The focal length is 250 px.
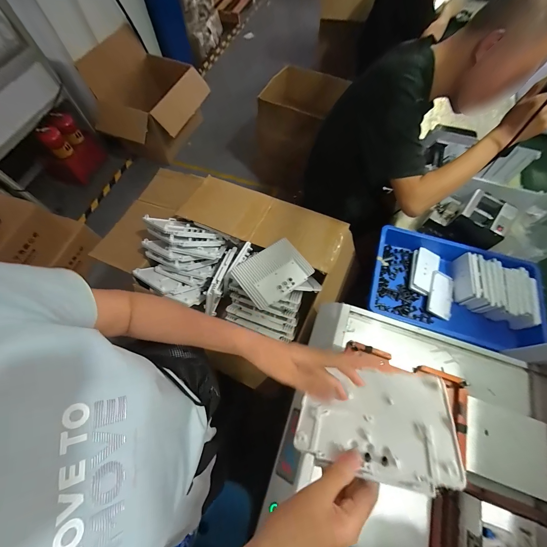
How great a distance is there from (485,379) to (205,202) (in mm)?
859

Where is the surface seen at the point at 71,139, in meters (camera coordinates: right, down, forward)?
(-1.244, -0.826, 1.543)

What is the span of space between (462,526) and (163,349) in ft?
1.853

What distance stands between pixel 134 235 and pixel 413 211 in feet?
2.756

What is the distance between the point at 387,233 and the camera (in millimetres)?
782

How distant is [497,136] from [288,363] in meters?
0.755

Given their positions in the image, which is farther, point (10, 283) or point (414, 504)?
point (414, 504)

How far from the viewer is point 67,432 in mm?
189

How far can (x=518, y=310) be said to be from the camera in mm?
640

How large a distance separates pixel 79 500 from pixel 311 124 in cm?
177.5

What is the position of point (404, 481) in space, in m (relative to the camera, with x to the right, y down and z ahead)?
(0.143, 0.227, 0.274)

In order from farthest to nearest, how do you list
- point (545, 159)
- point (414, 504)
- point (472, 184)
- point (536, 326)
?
point (545, 159)
point (472, 184)
point (536, 326)
point (414, 504)

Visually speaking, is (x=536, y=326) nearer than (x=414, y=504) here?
No

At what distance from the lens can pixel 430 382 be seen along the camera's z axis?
1.147 ft

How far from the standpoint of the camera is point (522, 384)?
0.507 meters

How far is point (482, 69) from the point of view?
636mm

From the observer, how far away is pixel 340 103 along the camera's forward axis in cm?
91.2

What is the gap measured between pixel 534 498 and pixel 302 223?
73.8cm

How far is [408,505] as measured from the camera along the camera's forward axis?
0.430m

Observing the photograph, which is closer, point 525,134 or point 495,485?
point 495,485

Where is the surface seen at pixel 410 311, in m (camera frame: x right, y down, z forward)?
(0.390, 0.109, 0.714)

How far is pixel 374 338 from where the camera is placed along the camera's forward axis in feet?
1.755

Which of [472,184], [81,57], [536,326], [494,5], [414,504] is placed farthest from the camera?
[81,57]
